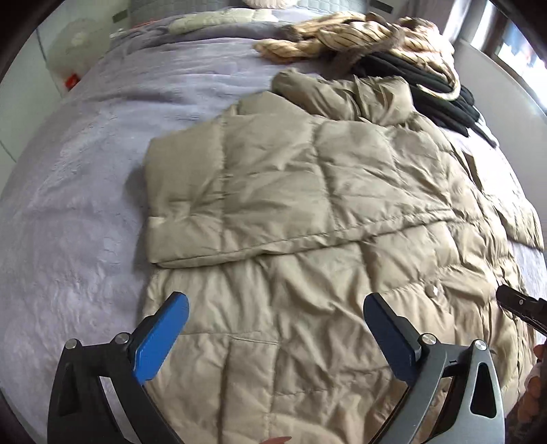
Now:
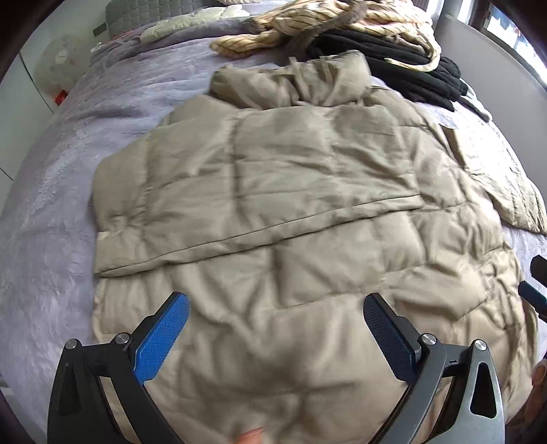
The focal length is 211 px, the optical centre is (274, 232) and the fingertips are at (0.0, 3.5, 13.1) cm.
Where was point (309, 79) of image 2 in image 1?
[368, 98]
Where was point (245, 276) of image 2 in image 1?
[344, 267]
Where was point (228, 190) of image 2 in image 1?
[322, 188]
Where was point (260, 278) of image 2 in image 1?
[356, 269]
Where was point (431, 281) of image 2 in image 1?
[466, 275]
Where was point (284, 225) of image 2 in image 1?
[373, 225]
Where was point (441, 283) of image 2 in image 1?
[472, 278]
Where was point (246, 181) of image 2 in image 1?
[340, 183]
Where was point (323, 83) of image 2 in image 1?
[380, 104]
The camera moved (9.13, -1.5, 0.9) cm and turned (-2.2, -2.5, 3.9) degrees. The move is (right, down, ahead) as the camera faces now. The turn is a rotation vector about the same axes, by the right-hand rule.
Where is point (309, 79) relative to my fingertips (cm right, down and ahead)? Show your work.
Same point in image 1: (368, 98)
Lens distortion: too large to triangulate
Depth by eye: about 22.3 cm
Right of the camera: about 4.7 cm
Down from the camera: about -20.5 cm
Offset = (right, down, depth) - fingertips = (4.7, -20.5, 22.3) - (0.0, 3.5, 13.1) = (4.7, -24.0, 9.2) cm
Would the fingertips close on that exact spot? no
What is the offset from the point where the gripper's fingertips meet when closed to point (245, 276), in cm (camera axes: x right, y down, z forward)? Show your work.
Same point in image 1: (344, 267)
Lens distortion: small
Corrected for the turn = (344, 267) rotated by (2.2, 2.5, -3.9) degrees = (356, 254)
Parallax in x = 356 - 245 = 111 px
Pixels from centre = 356 - 274 = 82 px
Depth = (focal length * move right - pixels from centre * move ahead) / parallax = (211 * 9.13 - 82 * 0.9) / 111 = (1926.43 - 73.8) / 111 = 1852.63 / 111 = 16.7 cm
Right of the camera = (x - centre x) * depth / focal length = (245 - 274) * 16.7 / 211 = -2.3 cm
Down from the camera = (y - centre y) * depth / focal length = (276 - 232) * 16.7 / 211 = 3.5 cm
Offset = (right, down, depth) - fingertips = (-2.3, 3.5, 16.7) - (0.0, 3.5, 13.1) = (-2.3, 0.0, 3.6) cm
Would the fingertips close on that exact spot? no
